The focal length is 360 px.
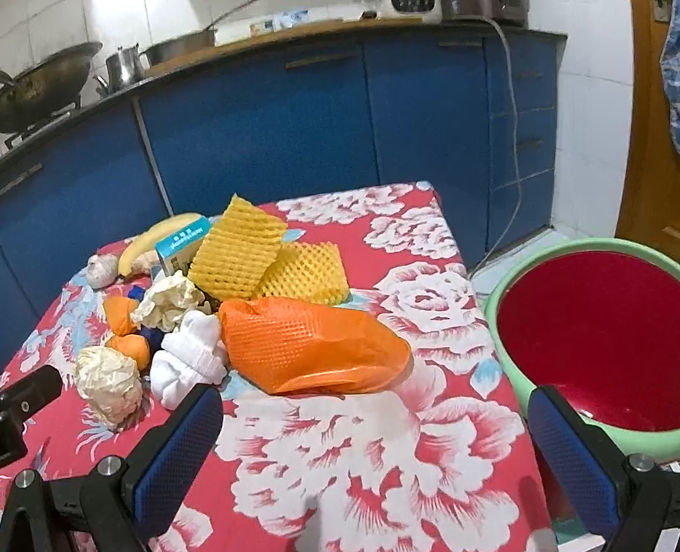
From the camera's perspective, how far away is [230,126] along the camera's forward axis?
2.076 feet

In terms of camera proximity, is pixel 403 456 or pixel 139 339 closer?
pixel 403 456

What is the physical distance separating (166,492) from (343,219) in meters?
0.379

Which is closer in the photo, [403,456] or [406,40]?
[403,456]

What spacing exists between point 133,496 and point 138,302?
0.251 metres

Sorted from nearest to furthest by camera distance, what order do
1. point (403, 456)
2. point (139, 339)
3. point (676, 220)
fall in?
1. point (403, 456)
2. point (139, 339)
3. point (676, 220)

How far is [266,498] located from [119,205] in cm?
62.9

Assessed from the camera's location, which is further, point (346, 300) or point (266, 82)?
point (266, 82)

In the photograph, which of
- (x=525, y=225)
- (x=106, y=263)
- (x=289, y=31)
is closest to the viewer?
(x=106, y=263)

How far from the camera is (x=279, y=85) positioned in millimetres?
634

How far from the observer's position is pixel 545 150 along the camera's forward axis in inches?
42.50

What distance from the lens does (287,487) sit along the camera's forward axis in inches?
6.79

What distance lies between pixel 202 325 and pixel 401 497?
0.544 ft

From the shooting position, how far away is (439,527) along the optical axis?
0.453ft

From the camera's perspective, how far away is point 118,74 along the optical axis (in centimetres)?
75.1

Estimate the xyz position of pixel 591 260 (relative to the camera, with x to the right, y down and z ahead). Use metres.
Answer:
(0.267, -0.017, 0.319)

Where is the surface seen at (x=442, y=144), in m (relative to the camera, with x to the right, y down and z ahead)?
(0.262, -0.346, 0.873)

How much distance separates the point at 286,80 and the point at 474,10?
0.781m

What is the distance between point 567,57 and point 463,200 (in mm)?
674

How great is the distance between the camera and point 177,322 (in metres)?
0.261

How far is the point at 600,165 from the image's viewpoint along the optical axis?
977mm

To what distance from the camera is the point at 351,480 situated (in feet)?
0.558

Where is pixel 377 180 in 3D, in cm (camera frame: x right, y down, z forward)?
(8.6, -22.8, 83.8)
